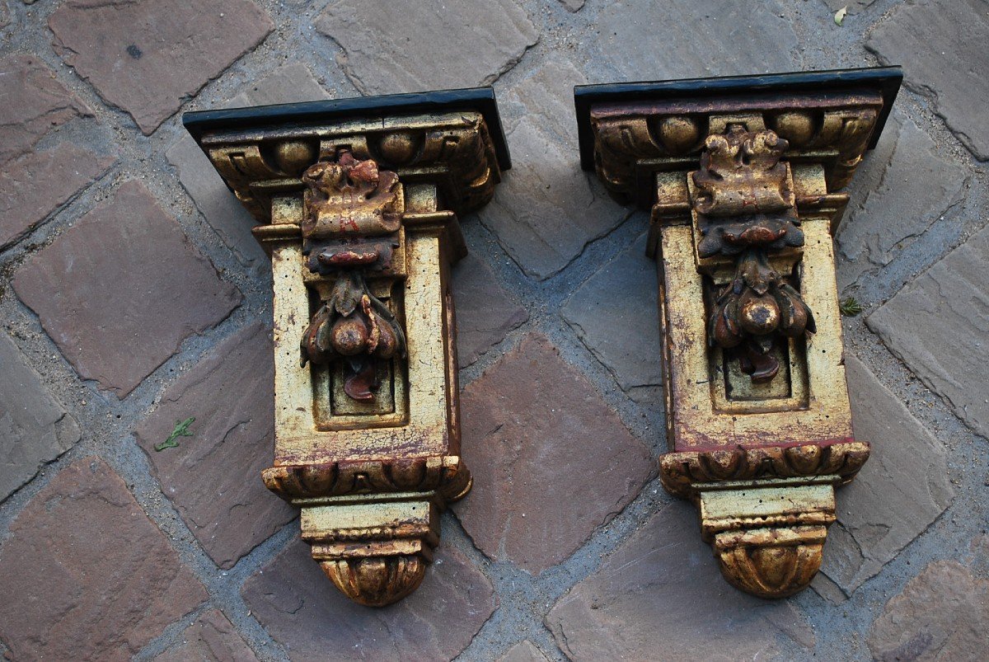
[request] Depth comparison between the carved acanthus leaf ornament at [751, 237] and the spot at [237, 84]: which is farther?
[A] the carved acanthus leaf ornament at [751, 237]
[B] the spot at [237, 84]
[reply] B
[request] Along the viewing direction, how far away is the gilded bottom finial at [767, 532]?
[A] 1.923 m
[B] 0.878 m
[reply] B
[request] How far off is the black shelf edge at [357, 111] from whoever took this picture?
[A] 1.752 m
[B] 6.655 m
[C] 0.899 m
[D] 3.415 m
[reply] C
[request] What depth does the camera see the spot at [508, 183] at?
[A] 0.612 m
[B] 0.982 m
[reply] B
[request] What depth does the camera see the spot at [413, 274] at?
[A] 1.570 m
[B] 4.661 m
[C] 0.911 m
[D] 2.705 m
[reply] C
